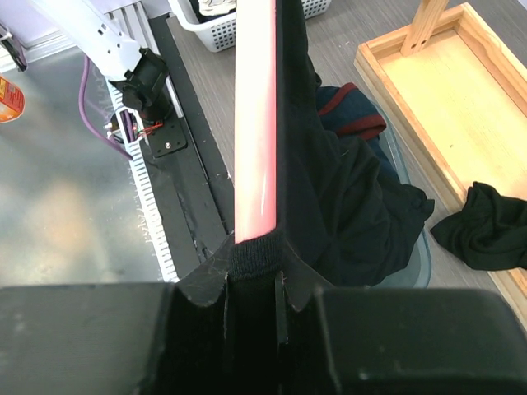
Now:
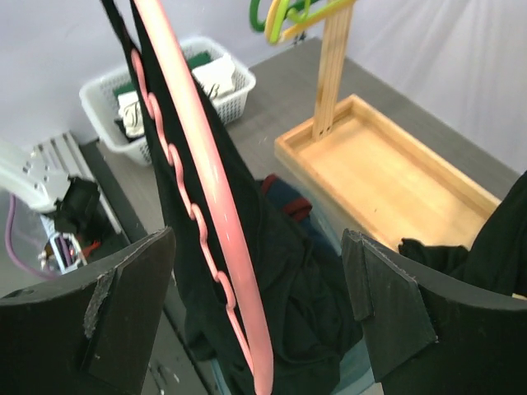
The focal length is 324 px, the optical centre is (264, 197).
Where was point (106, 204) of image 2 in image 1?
[170, 85]
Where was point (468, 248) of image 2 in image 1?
out of view
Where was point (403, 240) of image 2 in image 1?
[475, 184]
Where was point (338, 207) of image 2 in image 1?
[412, 134]
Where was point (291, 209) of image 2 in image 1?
[363, 125]
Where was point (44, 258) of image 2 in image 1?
[109, 129]
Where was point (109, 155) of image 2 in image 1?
[178, 33]
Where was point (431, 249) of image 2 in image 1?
[505, 200]
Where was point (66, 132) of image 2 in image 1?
[136, 2]
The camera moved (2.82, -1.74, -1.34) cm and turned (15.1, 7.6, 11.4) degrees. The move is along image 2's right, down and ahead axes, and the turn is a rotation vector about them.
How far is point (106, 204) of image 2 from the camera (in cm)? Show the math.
Match in image 1: (170, 85)
Lens distortion: small
With the camera's turn undone = (170, 85) rotated by (-15.1, -7.6, -11.4) degrees = (115, 196)
Disparity in x = 115 - 106 = 9 px, too small to triangulate
Depth by eye ≈ 67.7 cm
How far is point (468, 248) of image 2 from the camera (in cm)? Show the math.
Match in image 1: out of view, so can't triangulate
Depth by eye ≈ 58.8 cm
